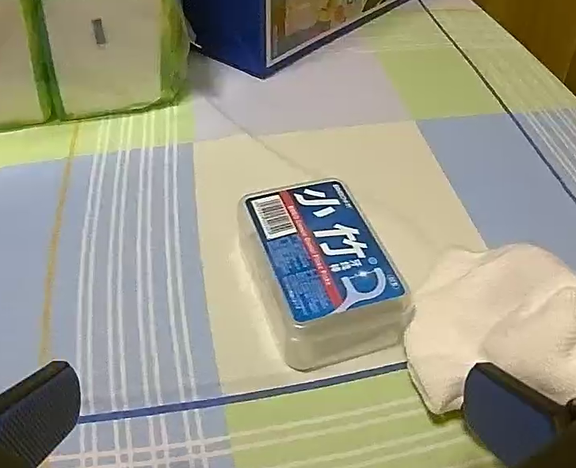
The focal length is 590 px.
point (x=560, y=226) camera depth (metres) ... 0.312
camera depth of point (x=533, y=416) (metres) ... 0.103
estimated depth of point (x=364, y=311) (metres) ... 0.231
lens-to-point (x=45, y=229) distance (metres) ... 0.295
camera-to-point (x=531, y=221) distance (metres) ... 0.314
point (x=531, y=221)–point (x=45, y=229) distance (metres) ... 0.267
point (x=185, y=43) depth from viewpoint (metres) ... 0.358
